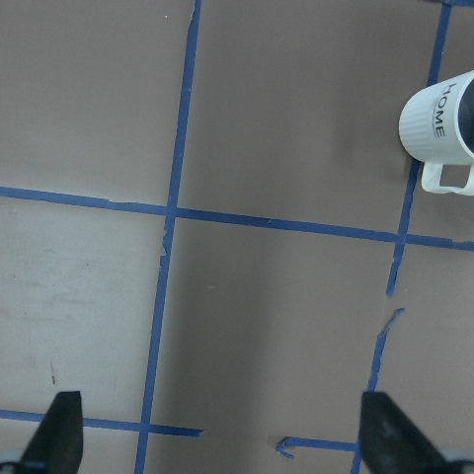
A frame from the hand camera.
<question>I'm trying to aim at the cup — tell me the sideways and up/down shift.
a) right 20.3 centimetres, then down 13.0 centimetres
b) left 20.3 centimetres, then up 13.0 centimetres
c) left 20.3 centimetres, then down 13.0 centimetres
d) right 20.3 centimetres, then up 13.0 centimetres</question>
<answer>d) right 20.3 centimetres, then up 13.0 centimetres</answer>
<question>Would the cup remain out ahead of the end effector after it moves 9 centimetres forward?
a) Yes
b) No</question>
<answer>a) Yes</answer>
